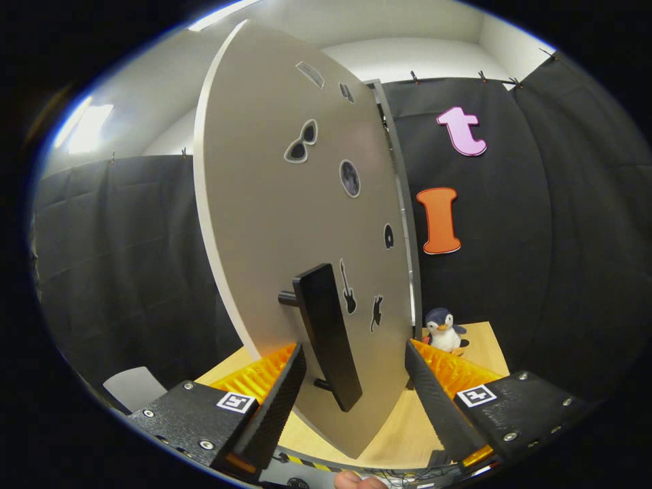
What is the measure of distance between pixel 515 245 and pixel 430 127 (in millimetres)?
640

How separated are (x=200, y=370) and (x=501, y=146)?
6.452ft

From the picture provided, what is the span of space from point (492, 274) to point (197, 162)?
959 mm

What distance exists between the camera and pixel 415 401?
41.7cm

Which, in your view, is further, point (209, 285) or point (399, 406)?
point (209, 285)

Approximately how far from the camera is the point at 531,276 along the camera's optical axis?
612 mm

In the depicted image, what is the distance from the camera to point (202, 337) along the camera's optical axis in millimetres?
1019

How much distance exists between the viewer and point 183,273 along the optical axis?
1037 mm

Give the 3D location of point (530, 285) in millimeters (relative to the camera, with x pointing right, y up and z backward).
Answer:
(845, -188, -616)

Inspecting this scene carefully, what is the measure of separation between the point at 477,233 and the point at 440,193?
0.746 ft

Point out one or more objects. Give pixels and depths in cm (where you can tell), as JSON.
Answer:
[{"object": "toy penguin", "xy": [445, 331], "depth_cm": 54.7}, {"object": "shoe cabinet door", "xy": [288, 224]}]

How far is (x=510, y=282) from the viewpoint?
2.177 feet

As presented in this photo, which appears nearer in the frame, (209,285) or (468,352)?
(468,352)

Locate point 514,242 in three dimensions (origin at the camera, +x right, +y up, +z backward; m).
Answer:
(0.730, 0.018, -0.640)

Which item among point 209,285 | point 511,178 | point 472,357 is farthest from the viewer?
point 209,285

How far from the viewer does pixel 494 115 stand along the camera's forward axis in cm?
56.2

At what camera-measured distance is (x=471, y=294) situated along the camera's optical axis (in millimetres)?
743

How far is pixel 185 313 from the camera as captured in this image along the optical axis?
984 mm
